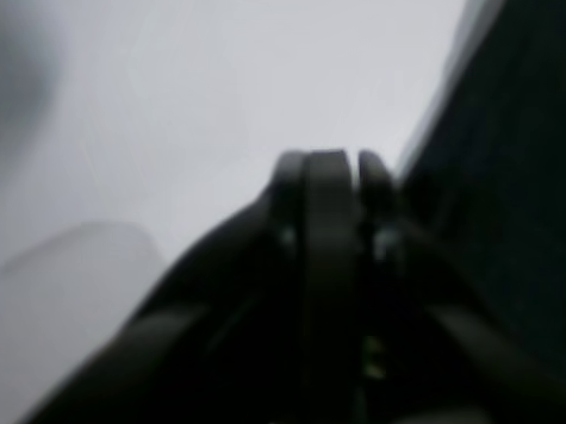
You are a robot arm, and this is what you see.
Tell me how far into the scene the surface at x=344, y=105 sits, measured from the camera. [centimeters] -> About 19.4 cm
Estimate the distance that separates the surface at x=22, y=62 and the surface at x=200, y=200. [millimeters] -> About 61 mm
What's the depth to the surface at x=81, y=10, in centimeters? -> About 18.4 cm
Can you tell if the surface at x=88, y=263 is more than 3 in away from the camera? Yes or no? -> Yes
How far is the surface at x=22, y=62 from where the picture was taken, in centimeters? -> About 18.1 cm
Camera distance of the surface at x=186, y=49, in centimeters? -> About 18.8 cm
